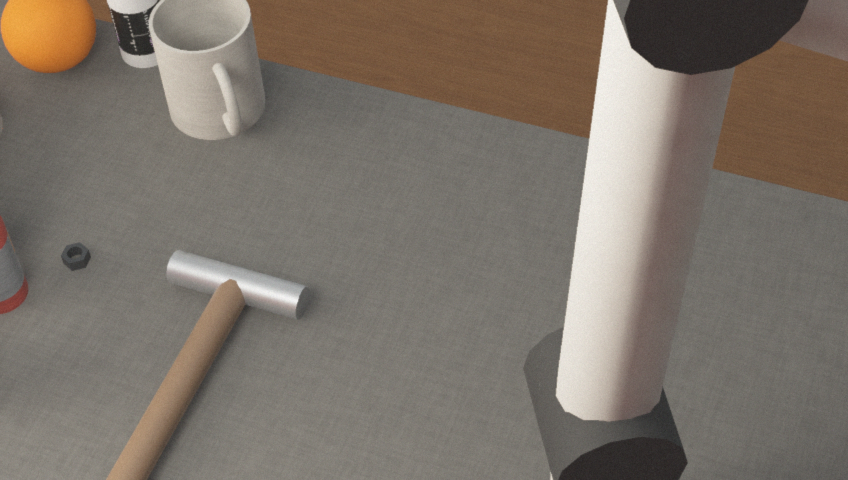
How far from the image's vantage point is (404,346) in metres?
1.176

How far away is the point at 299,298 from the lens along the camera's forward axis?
1180mm

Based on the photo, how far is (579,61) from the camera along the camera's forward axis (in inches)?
89.83

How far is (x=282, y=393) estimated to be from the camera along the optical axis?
115.4 cm

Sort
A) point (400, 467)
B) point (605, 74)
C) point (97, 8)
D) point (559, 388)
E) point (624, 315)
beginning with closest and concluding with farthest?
point (605, 74) → point (624, 315) → point (559, 388) → point (400, 467) → point (97, 8)

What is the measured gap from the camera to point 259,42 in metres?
2.337

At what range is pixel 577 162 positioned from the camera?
128.7 cm

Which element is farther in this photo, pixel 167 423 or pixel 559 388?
pixel 167 423

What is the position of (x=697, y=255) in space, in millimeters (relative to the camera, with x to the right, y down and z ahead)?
(215, 12, 1219)

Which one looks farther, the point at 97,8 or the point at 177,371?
the point at 97,8

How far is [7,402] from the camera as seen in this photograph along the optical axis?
45.63 inches

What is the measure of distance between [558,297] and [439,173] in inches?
6.32

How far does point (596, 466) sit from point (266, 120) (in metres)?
0.563

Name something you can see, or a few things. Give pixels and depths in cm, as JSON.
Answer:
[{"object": "mug", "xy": [209, 77], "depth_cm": 126.6}, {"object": "hammer", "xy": [202, 347], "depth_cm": 115.4}]

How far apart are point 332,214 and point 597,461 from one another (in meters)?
0.451

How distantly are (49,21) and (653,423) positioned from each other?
702 millimetres

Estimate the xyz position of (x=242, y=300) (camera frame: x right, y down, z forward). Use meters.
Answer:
(-0.139, 0.046, 1.189)

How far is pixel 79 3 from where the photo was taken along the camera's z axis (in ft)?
4.420
